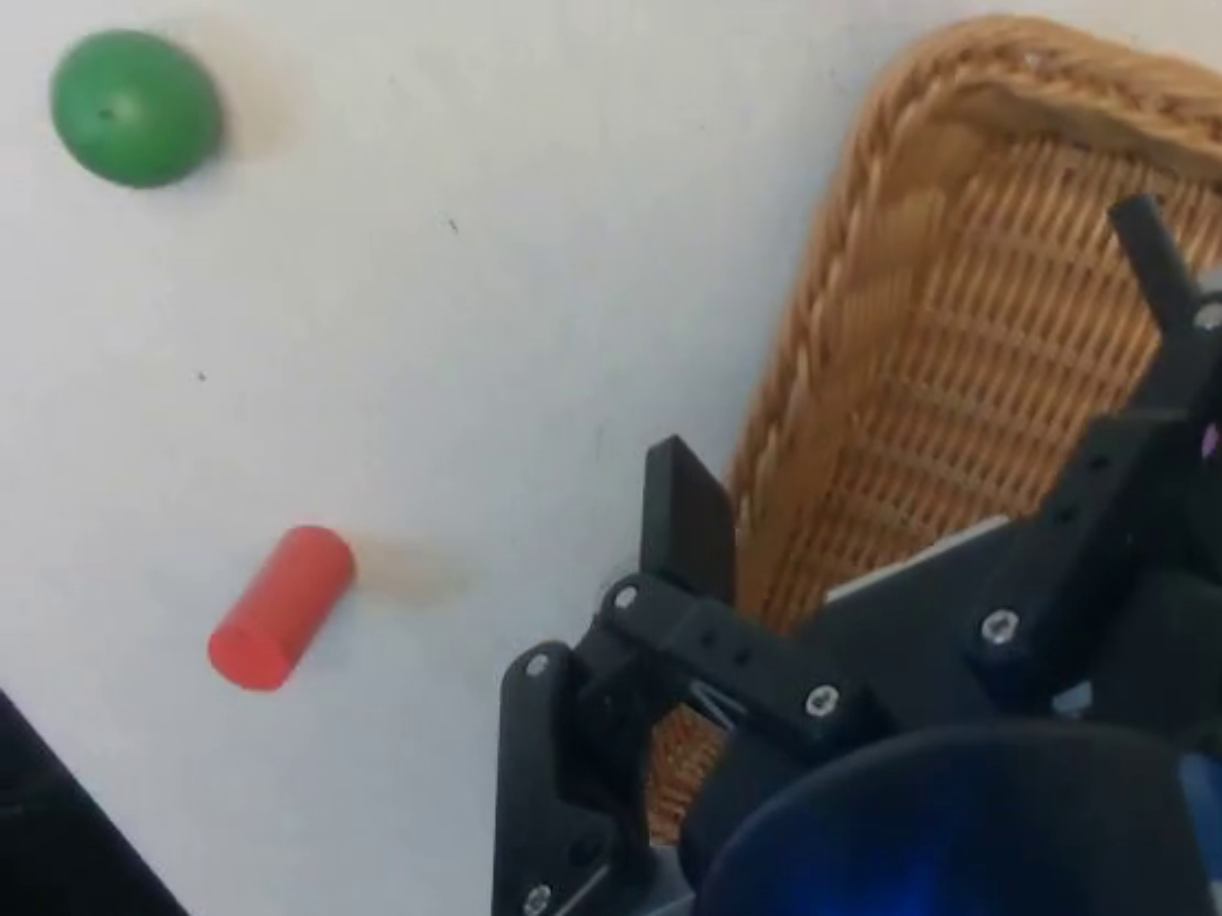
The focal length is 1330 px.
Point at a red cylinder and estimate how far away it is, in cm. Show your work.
Position in the image: (260, 639)
Edge pixels: (231, 681), (335, 536)
Size in pixels = √((335 - 231)² + (681 - 536)²) = 178 px
True size ≈ 6.7 cm
Distance from the camera = focal length · true size / size in pixels = 1330 · 6.7 / 178 = 50.1 cm
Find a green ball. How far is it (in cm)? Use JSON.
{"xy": [135, 104], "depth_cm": 37.7}
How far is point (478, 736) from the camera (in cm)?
55.5
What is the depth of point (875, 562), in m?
0.463
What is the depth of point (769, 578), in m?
0.461
